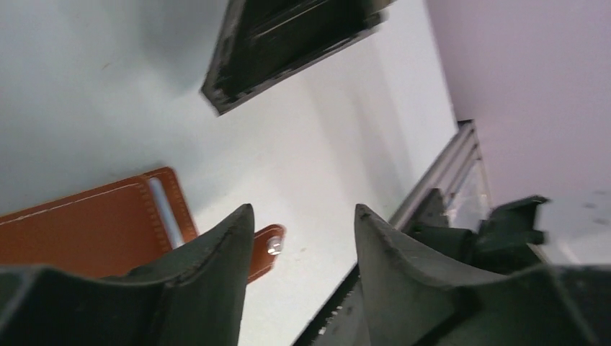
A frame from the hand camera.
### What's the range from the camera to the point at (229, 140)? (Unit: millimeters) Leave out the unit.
214

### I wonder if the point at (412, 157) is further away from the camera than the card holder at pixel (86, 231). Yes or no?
yes

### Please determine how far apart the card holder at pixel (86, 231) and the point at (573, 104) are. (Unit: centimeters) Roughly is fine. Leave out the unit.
61

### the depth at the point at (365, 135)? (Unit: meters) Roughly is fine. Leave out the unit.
0.33

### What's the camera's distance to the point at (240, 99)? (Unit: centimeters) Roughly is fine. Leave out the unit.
14

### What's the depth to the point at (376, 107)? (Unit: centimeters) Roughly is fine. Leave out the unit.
35

